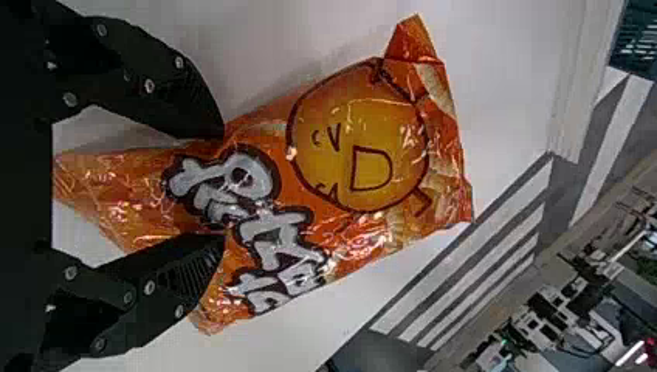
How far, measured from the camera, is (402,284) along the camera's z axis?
54.9 cm

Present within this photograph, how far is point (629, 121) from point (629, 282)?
11147mm

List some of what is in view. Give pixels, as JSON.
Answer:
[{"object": "orange snack bag", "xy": [364, 140]}]

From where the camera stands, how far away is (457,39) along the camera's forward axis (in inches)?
11.03

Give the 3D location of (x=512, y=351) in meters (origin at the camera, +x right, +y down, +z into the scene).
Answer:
(4.250, 3.975, 7.953)

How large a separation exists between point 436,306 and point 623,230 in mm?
7662

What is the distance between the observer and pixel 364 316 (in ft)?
1.79

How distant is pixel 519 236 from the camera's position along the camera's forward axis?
13.239 feet

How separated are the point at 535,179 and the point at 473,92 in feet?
10.53

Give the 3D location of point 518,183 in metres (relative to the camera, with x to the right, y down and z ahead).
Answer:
(1.578, -0.007, 2.865)

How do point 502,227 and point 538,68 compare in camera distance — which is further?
point 502,227

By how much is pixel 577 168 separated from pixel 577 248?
3164mm

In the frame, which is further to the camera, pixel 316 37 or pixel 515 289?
pixel 515 289

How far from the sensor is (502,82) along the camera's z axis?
1.172 feet

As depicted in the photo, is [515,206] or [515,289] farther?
[515,289]

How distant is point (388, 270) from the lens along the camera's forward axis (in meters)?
0.48

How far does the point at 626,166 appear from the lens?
5.16 meters

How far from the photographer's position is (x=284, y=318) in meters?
0.40
